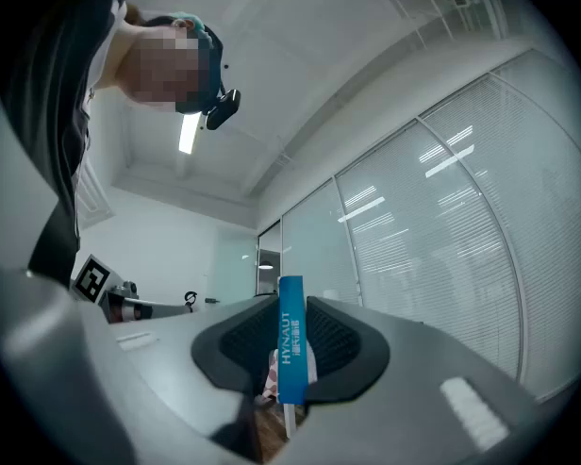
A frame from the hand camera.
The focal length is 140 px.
Measured from the camera, the closer of pixel (204, 221) and pixel (198, 271) is pixel (198, 271).
Between pixel (262, 246) and pixel (296, 97), the one that lies farther from the camera is pixel (262, 246).
The camera is separated from pixel (311, 162) by 2.01 m.
